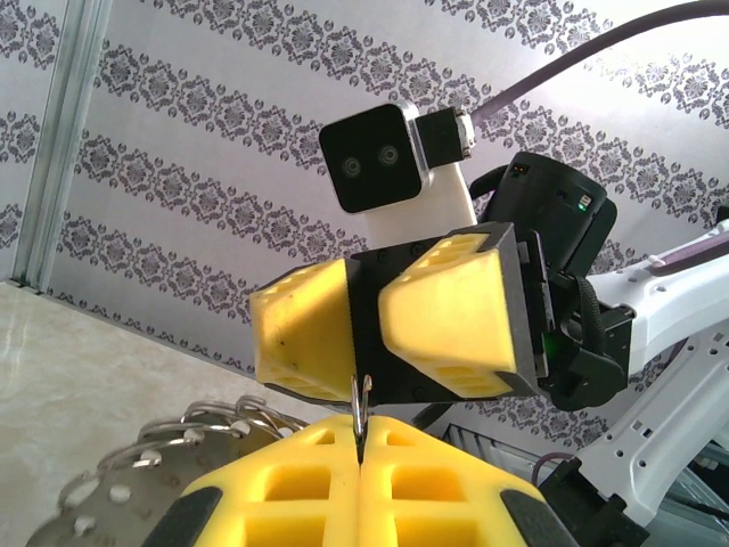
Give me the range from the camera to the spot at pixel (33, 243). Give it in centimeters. 69.5 cm
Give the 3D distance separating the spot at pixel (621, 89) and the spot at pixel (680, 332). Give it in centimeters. 46.2 cm
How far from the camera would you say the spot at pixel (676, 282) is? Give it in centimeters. 31.3 cm
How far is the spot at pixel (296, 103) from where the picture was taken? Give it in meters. 0.651 m
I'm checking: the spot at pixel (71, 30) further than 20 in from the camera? Yep
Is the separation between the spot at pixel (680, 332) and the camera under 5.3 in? Nope
